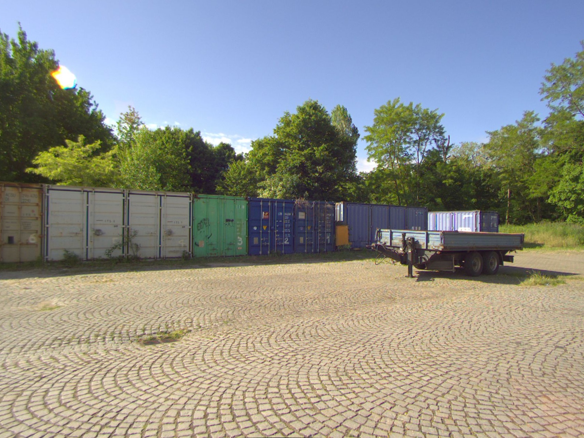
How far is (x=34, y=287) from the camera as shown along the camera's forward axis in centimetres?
757

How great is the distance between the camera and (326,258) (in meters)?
14.6

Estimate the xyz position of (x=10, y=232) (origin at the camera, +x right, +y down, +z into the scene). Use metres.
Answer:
(-8.76, 0.39, 10.91)

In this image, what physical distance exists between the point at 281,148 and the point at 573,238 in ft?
85.3

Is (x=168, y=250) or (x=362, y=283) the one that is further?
(x=168, y=250)

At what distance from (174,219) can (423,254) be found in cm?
904

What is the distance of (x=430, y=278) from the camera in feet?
34.3

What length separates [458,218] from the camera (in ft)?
89.5

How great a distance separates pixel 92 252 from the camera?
480 inches

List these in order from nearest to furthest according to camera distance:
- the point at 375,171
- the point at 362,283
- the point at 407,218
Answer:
the point at 362,283, the point at 407,218, the point at 375,171

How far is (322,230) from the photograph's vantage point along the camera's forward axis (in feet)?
58.7

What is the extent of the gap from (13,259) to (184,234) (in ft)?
17.8

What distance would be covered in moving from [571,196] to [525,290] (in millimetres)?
32294

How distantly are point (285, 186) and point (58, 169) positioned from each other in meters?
20.8

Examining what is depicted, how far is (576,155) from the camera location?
124ft

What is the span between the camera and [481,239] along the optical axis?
38.4 ft

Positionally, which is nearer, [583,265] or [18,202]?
[18,202]

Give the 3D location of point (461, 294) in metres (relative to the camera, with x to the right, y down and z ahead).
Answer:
(3.84, 1.63, 8.24)

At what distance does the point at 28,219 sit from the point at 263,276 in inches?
309

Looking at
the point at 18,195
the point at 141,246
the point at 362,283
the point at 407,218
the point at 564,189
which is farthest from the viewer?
the point at 564,189

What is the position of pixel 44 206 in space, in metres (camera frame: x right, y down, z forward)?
(-8.00, -0.39, 11.40)

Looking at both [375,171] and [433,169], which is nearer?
[375,171]

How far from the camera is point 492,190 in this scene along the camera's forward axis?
227 feet
